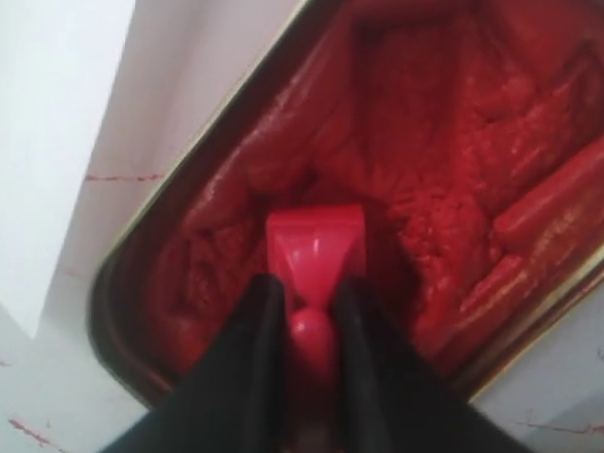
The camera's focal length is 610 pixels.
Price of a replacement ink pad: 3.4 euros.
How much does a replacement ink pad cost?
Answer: A replacement ink pad costs 3.4 euros.
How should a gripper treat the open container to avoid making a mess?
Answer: Keep it level and move it gently, without touching the wet-looking stuff inside.
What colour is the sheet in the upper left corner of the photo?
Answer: The sheet is white.
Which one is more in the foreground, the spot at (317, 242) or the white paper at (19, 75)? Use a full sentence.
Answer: Between the spot at (317, 242) and the white paper at (19, 75), the one closer to the camera is the spot at (317, 242).
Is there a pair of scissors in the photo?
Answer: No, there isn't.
